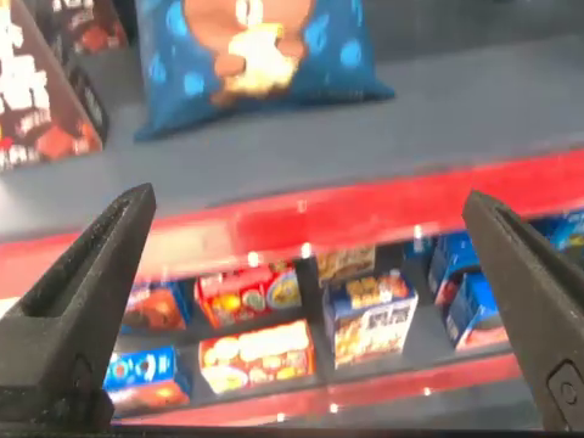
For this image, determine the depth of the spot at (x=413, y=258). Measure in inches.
28.2 in
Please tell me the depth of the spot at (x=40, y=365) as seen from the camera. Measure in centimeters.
6.5 cm
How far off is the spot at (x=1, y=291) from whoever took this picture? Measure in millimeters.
274 mm
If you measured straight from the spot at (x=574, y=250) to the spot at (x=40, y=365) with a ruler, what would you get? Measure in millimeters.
783 mm
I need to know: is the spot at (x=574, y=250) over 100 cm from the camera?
no
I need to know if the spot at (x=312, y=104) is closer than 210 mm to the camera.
no
